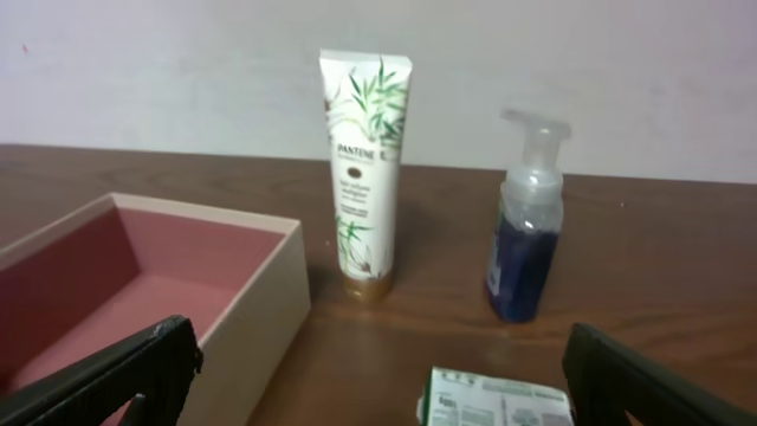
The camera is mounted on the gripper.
Expressed in the hand's own frame, the displacement to the tube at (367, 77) is 0.7 cm left, 4.5 cm up and 21.3 cm forward.
To aim the arm at the green-white packet, jog it 5.7 cm right and 13.5 cm down.
Looking down the gripper's axis, the fingertips are behind the green-white packet by 9.6 cm.
